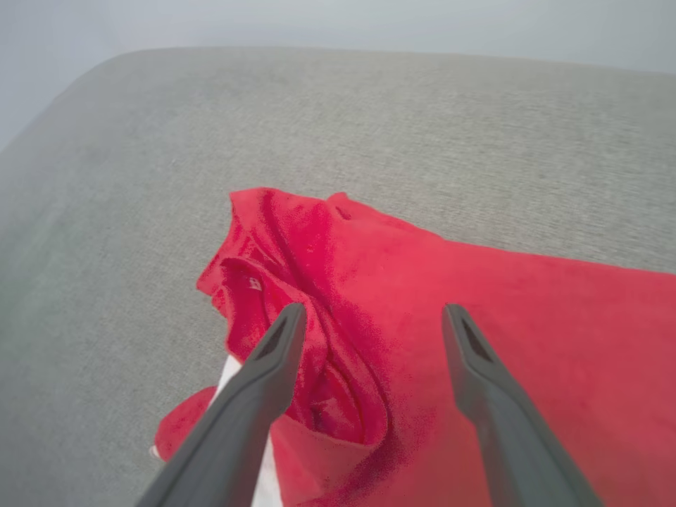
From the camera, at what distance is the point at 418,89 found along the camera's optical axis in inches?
10.84

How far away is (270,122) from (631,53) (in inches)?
15.80

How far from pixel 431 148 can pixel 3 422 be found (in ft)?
1.14

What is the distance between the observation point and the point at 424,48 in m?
0.47

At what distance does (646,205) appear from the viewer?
169 mm

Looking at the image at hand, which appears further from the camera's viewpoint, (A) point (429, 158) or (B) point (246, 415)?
(A) point (429, 158)

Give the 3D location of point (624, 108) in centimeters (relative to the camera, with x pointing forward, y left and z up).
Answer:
(21.2, -19.1, 9.7)

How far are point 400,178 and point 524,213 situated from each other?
3.08 inches

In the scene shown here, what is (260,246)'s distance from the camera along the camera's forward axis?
0.16 m

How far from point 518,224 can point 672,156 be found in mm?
104

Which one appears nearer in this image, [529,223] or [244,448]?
[244,448]

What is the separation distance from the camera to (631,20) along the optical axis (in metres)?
0.33

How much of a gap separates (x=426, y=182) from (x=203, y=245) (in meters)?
0.15

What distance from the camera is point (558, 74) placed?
24.7cm

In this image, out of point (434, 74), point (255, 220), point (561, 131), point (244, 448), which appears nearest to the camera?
point (244, 448)

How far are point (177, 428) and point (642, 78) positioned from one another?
1.172ft

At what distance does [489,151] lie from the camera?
0.712ft

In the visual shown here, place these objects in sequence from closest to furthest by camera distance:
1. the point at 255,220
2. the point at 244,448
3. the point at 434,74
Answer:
1. the point at 244,448
2. the point at 255,220
3. the point at 434,74

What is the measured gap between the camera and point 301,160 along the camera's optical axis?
0.26m

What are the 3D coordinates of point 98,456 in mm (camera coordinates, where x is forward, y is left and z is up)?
(206, 138, -117)

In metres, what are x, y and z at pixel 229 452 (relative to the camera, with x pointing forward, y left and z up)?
(0.064, 0.020, -0.036)

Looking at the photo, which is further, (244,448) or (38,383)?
(38,383)

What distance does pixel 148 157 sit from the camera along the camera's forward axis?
32.7 cm
